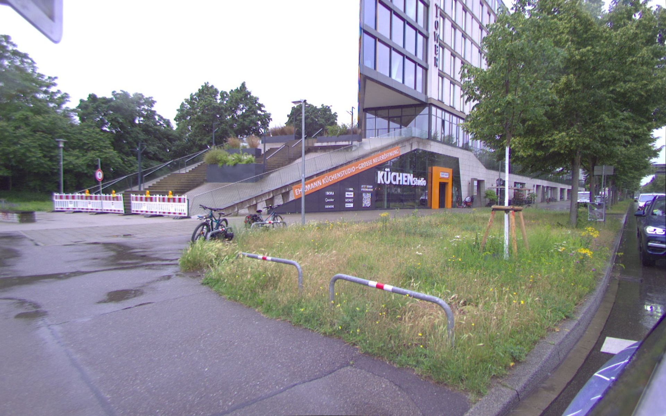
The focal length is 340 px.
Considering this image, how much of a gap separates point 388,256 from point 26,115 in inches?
1567

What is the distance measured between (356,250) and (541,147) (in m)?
11.1

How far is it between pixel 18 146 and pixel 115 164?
7503 mm

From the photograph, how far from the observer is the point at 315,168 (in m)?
23.8

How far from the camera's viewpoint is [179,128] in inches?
1792

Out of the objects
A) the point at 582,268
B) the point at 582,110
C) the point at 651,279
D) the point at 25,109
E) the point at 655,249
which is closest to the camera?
the point at 582,268

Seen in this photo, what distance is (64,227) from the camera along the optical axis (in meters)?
11.8

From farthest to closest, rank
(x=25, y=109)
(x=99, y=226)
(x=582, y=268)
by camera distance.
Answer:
(x=25, y=109) > (x=99, y=226) > (x=582, y=268)

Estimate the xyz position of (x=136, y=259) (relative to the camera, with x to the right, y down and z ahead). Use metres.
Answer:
(-3.92, 1.08, 7.01)

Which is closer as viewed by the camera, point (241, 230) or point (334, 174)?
point (241, 230)

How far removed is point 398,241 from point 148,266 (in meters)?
5.65

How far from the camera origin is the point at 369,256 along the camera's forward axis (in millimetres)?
6794

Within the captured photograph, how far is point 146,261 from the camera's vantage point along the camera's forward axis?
679 cm

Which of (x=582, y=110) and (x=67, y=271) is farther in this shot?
(x=582, y=110)

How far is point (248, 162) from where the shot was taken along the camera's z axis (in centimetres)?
2250

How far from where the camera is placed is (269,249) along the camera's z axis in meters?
7.08

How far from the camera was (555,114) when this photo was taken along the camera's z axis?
1388 cm

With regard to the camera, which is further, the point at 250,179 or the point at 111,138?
the point at 111,138

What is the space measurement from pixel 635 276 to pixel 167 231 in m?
12.4

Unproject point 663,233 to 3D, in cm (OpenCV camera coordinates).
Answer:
(740, 62, 762)

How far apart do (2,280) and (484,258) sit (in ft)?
25.7

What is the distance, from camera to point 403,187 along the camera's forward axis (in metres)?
29.6

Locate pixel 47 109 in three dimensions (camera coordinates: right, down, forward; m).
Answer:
(-28.15, -9.09, 34.49)
